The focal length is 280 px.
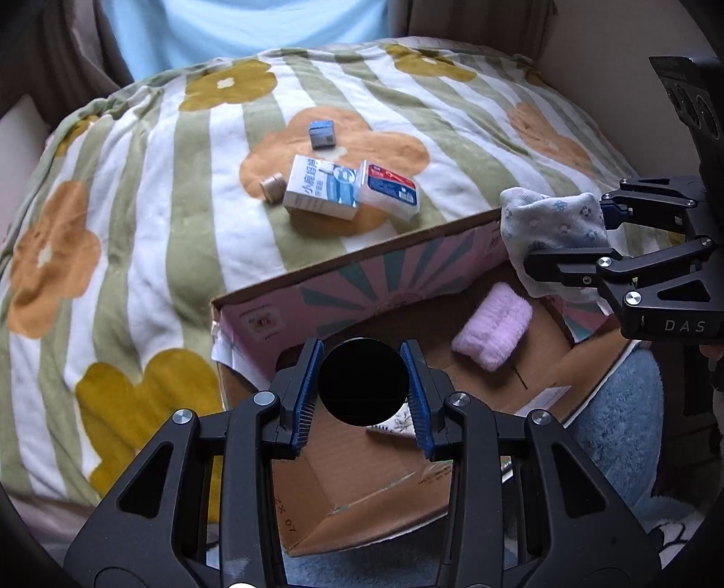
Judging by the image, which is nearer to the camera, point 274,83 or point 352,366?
point 352,366

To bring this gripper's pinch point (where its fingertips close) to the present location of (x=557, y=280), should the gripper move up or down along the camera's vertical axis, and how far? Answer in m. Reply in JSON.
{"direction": "up", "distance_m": 0.032}

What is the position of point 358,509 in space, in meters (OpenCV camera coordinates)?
(-0.004, 0.163, 0.143)

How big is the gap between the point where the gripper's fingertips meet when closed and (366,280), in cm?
9.5

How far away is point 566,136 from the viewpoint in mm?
537

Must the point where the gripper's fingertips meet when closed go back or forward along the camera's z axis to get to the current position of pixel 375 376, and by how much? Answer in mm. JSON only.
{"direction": "back", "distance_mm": 33}

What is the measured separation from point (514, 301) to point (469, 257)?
0.210 feet

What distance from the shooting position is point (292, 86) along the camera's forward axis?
49.3 centimetres

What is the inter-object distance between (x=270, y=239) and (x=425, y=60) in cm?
70.7

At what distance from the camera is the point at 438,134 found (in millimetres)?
411

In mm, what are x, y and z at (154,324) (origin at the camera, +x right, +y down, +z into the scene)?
(-235, 56, 245)

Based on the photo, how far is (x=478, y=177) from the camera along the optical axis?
349mm

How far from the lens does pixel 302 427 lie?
0.074 m

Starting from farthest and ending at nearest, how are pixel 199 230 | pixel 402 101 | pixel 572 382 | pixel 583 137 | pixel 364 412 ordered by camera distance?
pixel 583 137 > pixel 402 101 > pixel 199 230 > pixel 572 382 > pixel 364 412

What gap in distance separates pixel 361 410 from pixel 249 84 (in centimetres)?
68.6

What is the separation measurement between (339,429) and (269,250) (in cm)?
20.1

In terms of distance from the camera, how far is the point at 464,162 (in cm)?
36.5

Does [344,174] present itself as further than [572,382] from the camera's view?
Yes

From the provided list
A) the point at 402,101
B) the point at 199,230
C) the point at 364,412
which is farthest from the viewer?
the point at 402,101

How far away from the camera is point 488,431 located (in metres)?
0.061

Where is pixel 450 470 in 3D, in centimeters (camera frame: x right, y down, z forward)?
(5.6, 12.5, 13.9)

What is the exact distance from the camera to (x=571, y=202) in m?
0.114

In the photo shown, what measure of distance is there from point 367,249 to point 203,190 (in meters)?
0.298

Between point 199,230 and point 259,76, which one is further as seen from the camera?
point 259,76

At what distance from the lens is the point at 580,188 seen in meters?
0.359

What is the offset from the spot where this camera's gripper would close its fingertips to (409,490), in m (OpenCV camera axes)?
(0.030, 0.104, 0.008)

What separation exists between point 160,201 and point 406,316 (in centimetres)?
38.7
